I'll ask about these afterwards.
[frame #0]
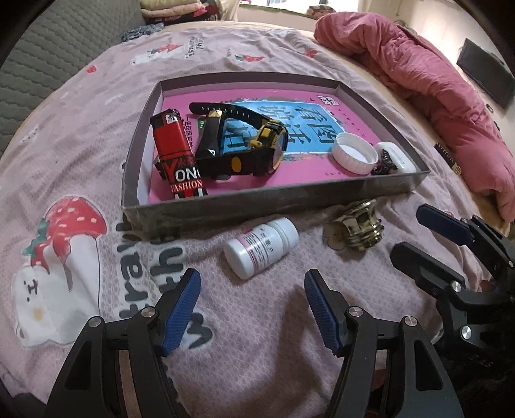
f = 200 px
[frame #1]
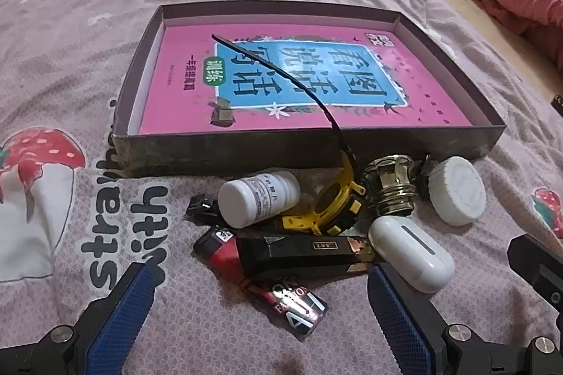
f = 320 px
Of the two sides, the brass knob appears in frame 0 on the right.
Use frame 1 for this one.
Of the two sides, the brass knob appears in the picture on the right.
